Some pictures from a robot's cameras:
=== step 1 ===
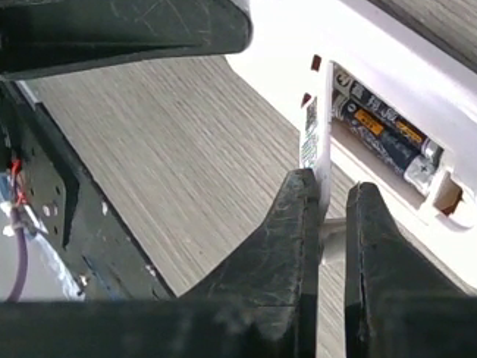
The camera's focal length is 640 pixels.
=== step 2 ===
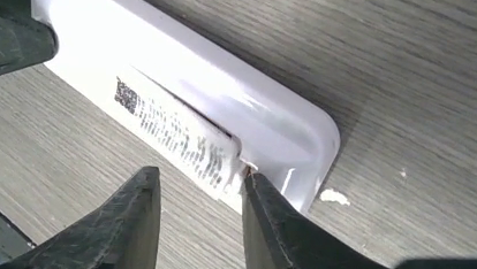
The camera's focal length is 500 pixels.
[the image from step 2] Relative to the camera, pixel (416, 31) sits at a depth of 12.8 centimetres.
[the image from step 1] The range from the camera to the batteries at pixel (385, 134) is 17.0 centimetres.
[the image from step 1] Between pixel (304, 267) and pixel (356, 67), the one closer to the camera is pixel (304, 267).
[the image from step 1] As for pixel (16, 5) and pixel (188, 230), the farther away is pixel (188, 230).
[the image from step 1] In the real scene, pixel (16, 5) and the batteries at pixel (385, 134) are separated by 10.8 centimetres, point to point.
